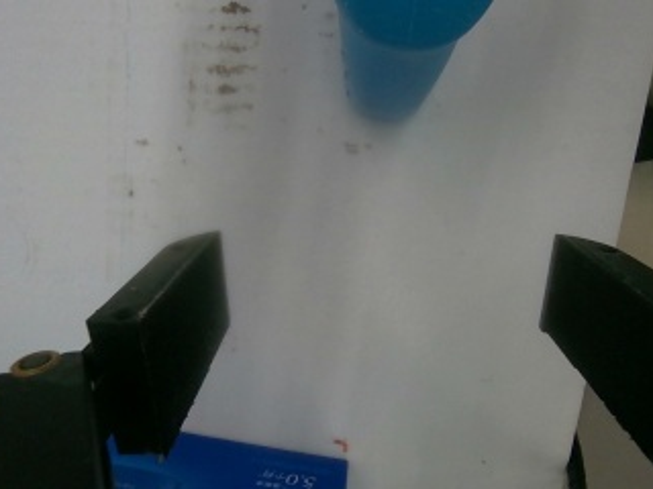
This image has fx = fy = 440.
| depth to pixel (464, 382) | 10.7 inches |
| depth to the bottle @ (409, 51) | 4.6 inches |
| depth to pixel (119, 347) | 2.7 inches |
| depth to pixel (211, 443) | 11.3 inches |
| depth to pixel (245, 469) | 10.7 inches |
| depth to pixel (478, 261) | 10.3 inches |
